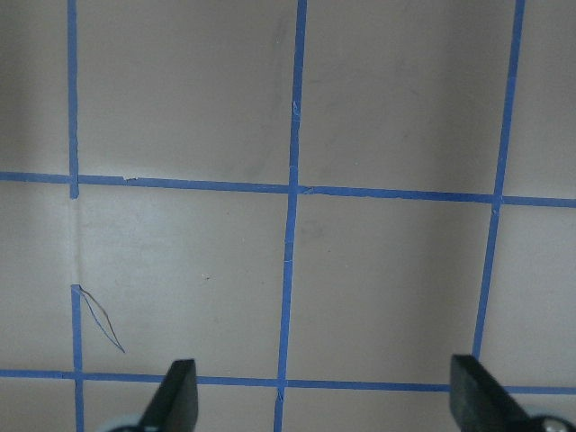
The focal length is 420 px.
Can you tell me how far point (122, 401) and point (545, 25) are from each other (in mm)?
659

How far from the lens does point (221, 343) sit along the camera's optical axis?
1.663 feet

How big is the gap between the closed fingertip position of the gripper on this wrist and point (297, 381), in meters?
0.386

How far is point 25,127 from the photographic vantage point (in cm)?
46.0

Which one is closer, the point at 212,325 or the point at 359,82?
the point at 359,82

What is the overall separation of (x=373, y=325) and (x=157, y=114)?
0.351 metres

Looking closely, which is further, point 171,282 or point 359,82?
point 171,282

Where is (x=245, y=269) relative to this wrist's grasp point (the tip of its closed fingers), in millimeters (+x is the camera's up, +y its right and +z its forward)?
(-5, -64, 333)

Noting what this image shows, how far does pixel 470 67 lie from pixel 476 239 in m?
0.197

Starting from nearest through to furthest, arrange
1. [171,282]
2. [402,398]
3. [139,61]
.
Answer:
[139,61], [171,282], [402,398]

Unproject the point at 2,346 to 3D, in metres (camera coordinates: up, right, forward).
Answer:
(-0.158, -0.346, 0.500)

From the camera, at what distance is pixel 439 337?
0.514m

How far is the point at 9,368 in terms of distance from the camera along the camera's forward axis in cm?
50.5

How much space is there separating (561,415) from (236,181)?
0.511 metres

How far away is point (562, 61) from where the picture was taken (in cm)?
46.4

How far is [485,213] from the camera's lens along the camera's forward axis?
490 mm

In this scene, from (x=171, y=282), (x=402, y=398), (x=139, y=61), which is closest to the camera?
(x=139, y=61)

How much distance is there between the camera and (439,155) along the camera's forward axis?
477 millimetres

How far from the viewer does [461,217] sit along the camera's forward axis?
0.490 metres

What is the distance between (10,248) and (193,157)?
0.780ft

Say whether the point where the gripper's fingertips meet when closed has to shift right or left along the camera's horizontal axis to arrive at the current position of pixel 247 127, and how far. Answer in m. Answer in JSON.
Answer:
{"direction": "left", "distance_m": 0.058}

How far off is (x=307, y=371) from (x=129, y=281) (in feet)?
0.789

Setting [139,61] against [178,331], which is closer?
[139,61]

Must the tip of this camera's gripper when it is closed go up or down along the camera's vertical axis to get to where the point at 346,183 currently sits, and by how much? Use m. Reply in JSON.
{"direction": "up", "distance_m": 0.095}

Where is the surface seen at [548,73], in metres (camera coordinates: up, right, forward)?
(0.160, 0.289, 0.466)

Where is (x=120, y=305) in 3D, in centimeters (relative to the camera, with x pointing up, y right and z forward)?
(-10.6, -20.1, 49.6)

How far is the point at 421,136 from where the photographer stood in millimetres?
473
